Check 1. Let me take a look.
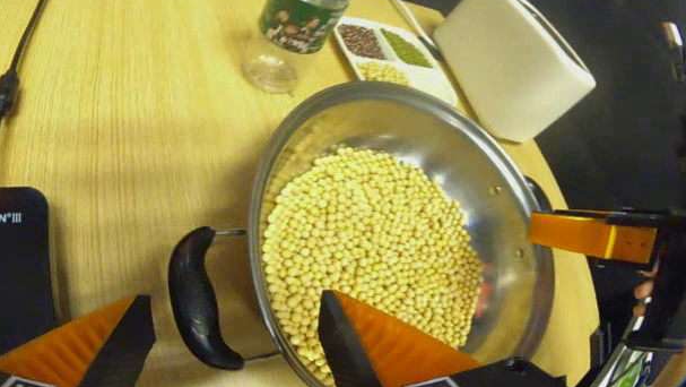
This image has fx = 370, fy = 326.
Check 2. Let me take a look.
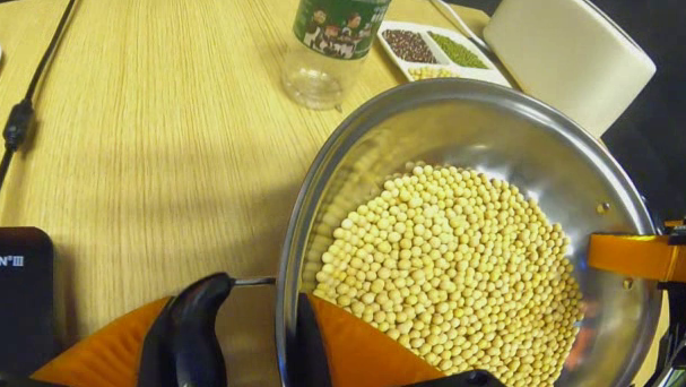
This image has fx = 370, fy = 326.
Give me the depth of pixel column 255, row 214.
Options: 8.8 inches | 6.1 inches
8.8 inches
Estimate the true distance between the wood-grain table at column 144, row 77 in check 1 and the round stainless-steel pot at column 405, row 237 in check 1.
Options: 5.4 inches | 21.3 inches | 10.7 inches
10.7 inches
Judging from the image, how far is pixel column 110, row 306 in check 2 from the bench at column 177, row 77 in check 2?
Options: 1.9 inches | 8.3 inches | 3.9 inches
8.3 inches
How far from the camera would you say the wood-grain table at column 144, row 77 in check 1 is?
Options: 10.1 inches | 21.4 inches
10.1 inches
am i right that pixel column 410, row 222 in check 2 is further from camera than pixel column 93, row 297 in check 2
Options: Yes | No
Yes
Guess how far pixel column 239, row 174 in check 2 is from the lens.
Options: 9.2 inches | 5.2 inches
9.2 inches
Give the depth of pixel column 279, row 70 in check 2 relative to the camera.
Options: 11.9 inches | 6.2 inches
11.9 inches
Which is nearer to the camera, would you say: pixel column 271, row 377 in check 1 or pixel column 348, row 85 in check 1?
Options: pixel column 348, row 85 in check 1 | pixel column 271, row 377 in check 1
pixel column 271, row 377 in check 1
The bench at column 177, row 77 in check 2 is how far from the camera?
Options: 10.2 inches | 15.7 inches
10.2 inches
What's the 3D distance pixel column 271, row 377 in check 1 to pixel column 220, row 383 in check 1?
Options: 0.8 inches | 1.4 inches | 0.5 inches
1.4 inches
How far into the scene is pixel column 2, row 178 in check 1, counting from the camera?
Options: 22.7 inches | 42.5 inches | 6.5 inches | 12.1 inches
6.5 inches
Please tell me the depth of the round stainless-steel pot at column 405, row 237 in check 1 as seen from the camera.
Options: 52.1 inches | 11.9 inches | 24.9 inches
11.9 inches
